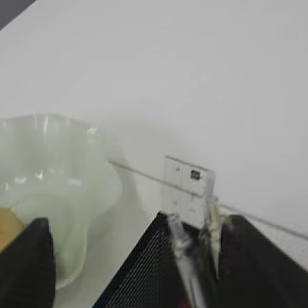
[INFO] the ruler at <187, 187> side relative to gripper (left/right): Right.
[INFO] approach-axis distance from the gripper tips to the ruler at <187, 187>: 8 centimeters.
